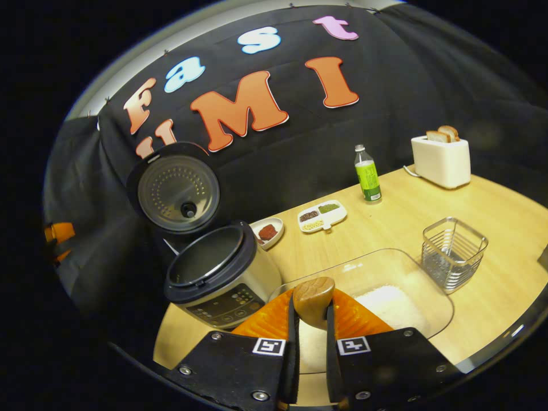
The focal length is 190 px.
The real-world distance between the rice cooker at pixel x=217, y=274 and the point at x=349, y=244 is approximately 32.2 centimeters.
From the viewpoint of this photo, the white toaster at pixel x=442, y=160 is 35.1 centimeters away.
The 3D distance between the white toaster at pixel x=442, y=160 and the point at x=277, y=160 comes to 62.7 centimeters.
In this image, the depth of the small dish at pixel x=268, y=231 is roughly 67.2 centimeters.
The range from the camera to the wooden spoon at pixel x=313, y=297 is 10.1 centimeters.
